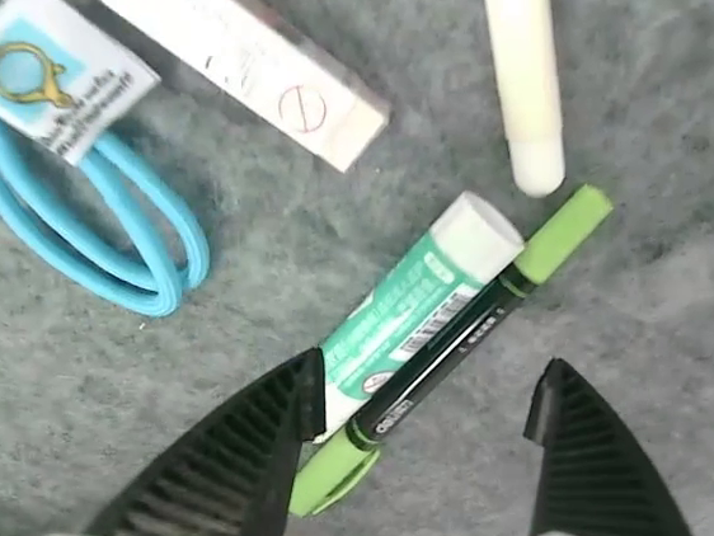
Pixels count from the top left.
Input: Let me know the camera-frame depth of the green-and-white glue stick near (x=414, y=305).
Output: 0.138 meters
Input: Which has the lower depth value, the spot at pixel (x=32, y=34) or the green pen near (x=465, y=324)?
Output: The spot at pixel (x=32, y=34)
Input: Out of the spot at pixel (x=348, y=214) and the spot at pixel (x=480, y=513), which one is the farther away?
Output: The spot at pixel (x=480, y=513)
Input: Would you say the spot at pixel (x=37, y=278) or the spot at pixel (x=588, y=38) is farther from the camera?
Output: The spot at pixel (x=37, y=278)
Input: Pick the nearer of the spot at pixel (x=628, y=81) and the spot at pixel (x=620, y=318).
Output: The spot at pixel (x=628, y=81)
